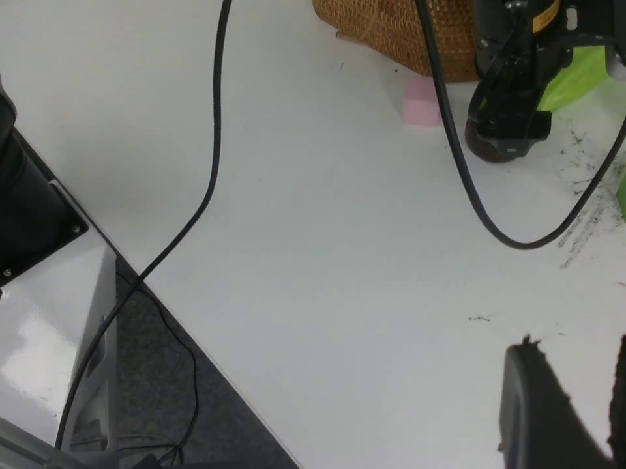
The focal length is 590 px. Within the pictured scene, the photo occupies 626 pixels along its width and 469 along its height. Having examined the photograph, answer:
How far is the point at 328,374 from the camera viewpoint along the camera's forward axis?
0.464 meters

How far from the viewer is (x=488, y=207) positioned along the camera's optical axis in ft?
1.752

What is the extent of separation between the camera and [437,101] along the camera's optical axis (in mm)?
569

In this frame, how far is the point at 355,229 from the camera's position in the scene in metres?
0.539

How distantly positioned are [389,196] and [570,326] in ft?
0.646

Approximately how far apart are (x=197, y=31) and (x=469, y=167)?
387 mm

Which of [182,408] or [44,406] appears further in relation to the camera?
[182,408]

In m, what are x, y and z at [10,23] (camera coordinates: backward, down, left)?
(-0.802, -0.275, 0.393)

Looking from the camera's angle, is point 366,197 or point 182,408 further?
point 182,408

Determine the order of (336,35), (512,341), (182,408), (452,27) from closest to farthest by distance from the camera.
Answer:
1. (512,341)
2. (452,27)
3. (336,35)
4. (182,408)

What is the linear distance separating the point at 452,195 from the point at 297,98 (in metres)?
0.212

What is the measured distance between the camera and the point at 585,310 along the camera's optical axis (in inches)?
18.32

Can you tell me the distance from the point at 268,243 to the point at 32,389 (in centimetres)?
23.0

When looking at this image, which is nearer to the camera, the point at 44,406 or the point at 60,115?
the point at 44,406

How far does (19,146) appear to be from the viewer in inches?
20.45

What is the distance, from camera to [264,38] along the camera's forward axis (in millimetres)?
715

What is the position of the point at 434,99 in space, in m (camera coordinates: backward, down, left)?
(-0.572, -0.132, -0.118)

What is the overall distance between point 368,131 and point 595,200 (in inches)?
8.96

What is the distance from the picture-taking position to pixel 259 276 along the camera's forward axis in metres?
0.525

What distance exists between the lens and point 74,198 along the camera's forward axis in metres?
0.617

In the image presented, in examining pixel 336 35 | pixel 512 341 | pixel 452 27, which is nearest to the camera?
pixel 512 341

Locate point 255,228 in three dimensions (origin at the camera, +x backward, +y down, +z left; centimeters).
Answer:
(-55.7, -0.6, 5.3)

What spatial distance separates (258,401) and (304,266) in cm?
12.5
